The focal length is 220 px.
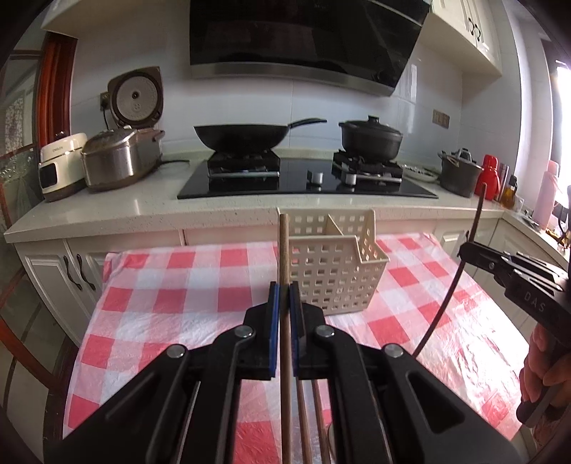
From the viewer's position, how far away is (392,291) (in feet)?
1.21

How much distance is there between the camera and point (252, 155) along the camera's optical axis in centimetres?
62.2

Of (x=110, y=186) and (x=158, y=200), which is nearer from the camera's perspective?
(x=158, y=200)

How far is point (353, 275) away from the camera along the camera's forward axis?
27.9cm

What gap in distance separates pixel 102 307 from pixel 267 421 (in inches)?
12.91

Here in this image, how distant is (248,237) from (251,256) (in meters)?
0.05

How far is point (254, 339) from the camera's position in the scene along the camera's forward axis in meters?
0.07

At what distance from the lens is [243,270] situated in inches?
16.09

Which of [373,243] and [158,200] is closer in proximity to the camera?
[373,243]

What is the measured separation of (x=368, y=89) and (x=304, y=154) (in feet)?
1.49

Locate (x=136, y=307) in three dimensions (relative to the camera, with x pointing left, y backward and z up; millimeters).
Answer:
(248, -295, -122)

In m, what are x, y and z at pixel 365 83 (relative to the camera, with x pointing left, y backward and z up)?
(-0.360, -0.768, 0.678)

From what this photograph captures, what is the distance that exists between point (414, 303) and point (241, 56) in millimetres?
930

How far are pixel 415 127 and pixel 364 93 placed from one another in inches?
15.83

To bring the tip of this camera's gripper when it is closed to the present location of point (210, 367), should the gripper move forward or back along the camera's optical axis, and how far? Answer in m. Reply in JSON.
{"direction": "back", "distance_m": 0.077}

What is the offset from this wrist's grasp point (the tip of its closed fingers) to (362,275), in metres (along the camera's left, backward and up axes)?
(-0.105, -0.151, -0.019)

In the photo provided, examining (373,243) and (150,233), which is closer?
(373,243)

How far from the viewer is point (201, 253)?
443 mm

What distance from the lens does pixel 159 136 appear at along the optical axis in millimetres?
657

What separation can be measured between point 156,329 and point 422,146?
4.863 ft

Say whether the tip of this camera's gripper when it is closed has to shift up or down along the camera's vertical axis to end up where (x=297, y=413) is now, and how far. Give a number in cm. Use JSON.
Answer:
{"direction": "down", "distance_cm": 16.5}

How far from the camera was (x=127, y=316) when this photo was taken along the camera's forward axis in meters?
0.27

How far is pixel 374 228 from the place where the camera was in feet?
1.03

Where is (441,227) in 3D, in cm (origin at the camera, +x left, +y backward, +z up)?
(-53.7, -61.8, 2.7)

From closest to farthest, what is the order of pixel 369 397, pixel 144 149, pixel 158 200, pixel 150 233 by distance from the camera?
pixel 369 397 < pixel 150 233 < pixel 158 200 < pixel 144 149

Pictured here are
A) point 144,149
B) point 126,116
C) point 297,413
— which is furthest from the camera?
point 126,116

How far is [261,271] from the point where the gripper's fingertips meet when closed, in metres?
0.29
